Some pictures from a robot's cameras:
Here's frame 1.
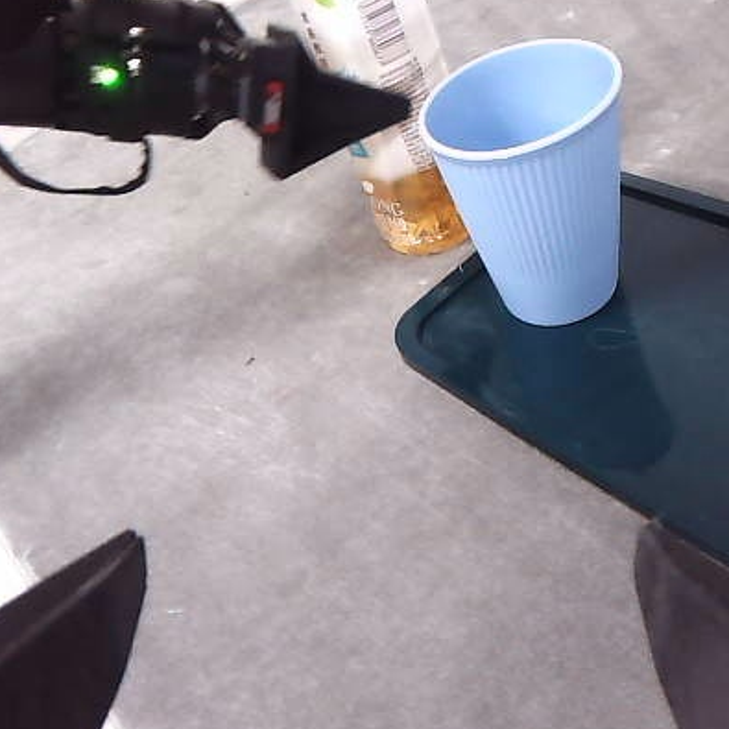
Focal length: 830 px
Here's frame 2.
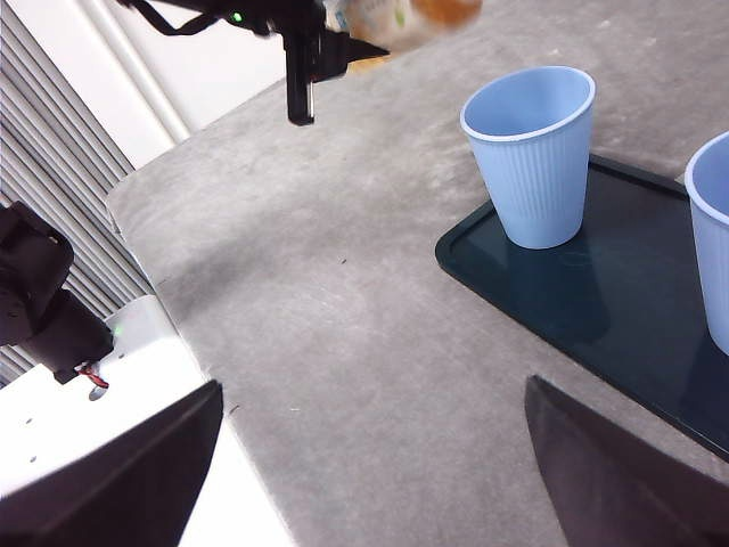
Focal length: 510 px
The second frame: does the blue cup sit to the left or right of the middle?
Right.
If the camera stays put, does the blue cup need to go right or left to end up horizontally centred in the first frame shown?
Left.
